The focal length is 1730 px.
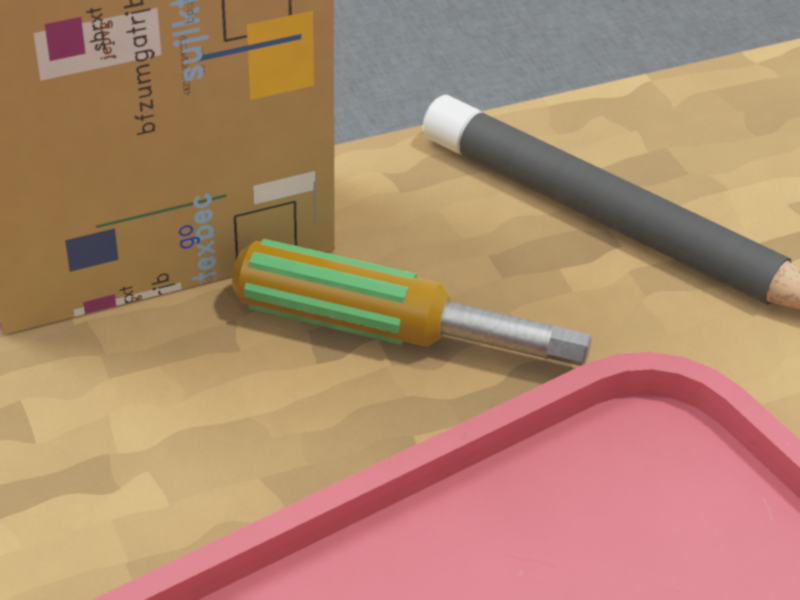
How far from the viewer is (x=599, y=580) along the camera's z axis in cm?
40.4

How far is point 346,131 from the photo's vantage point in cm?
181.0

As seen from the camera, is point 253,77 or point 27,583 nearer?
point 27,583

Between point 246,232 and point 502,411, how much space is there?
0.092 m

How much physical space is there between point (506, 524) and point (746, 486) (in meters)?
0.061

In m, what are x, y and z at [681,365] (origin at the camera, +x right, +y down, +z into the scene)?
(0.072, 0.017, 0.443)

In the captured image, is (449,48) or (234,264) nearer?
(234,264)

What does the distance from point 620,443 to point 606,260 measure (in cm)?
7.3

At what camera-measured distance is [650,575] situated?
15.96 inches

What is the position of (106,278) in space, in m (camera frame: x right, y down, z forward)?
(-0.079, -0.006, 0.464)

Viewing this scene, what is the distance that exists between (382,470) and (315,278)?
0.065m

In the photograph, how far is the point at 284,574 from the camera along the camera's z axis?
403 mm

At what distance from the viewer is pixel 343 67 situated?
6.213 ft

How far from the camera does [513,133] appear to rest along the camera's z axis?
0.510m

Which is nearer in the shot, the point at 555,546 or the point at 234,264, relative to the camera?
the point at 555,546

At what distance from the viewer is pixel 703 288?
0.483 m

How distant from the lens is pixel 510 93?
1866 mm
